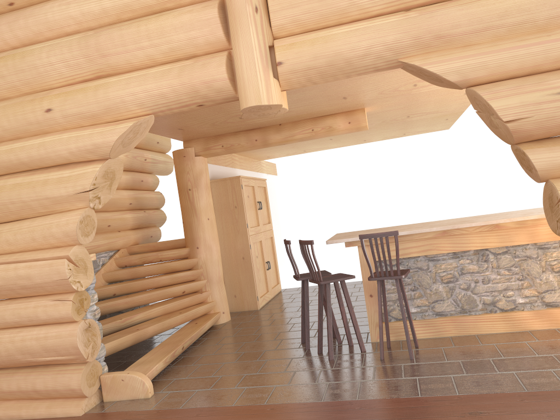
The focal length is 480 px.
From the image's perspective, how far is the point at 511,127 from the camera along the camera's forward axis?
3.73 meters

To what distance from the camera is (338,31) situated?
13.3ft

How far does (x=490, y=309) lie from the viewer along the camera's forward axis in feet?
17.9

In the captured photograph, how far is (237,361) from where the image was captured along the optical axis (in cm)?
571

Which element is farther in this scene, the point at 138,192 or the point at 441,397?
the point at 138,192

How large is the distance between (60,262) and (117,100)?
1.64 metres

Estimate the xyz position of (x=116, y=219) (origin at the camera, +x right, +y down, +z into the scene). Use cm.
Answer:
(-263, 15, 778)

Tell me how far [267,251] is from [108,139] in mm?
5656

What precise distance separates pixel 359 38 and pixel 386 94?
2.71m

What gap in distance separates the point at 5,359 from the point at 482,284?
16.8 ft

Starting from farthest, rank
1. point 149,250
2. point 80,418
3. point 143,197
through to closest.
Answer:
point 143,197 → point 149,250 → point 80,418

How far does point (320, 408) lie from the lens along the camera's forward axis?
4044 millimetres

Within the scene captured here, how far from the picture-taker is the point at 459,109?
28.4 ft

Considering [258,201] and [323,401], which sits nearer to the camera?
[323,401]

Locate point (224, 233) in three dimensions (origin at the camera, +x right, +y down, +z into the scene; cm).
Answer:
(-100, 42, 871)

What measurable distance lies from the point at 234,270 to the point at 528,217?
5.04 meters

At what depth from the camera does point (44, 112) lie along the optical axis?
4.68 m

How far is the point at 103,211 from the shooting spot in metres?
7.70

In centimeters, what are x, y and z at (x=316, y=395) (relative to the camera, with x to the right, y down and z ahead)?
(33, 166, 435)

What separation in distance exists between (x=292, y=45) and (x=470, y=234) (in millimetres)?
2926

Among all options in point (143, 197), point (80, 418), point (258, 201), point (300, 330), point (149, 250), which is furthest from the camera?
point (258, 201)

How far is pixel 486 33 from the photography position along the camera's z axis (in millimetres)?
3824

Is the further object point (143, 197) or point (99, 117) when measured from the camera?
point (143, 197)
